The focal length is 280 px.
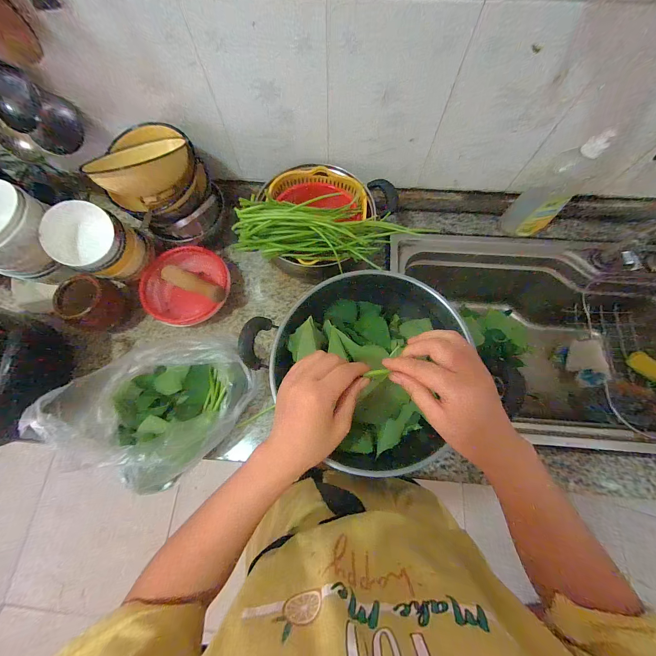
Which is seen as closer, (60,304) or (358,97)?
(358,97)

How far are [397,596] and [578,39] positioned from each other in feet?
2.303

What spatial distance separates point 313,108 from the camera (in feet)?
1.594

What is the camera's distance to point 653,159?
1.827 ft

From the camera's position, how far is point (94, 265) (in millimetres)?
514

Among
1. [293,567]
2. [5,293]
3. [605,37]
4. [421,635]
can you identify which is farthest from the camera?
[5,293]

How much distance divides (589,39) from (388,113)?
0.276m

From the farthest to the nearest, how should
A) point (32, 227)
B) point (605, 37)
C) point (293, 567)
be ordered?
point (32, 227) > point (605, 37) > point (293, 567)

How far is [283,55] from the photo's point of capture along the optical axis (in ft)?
1.360

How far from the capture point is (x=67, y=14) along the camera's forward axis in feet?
1.282

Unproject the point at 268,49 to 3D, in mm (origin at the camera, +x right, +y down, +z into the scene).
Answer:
(-88, -412, 408)

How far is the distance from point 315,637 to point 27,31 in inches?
31.75

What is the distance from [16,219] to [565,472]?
106.9 centimetres

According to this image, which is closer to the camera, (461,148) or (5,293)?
(461,148)

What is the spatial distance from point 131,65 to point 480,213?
0.743m

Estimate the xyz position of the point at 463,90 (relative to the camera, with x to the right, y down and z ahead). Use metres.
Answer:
(0.223, -0.391, 0.454)

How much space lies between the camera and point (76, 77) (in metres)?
0.463

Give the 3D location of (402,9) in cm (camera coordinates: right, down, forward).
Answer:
(10.0, -42.9, 37.1)

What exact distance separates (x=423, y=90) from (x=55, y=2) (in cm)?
54.0

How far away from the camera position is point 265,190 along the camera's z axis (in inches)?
21.66

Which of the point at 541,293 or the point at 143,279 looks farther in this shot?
the point at 541,293

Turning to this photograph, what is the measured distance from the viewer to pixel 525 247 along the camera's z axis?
2.417 ft

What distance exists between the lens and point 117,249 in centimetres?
52.7
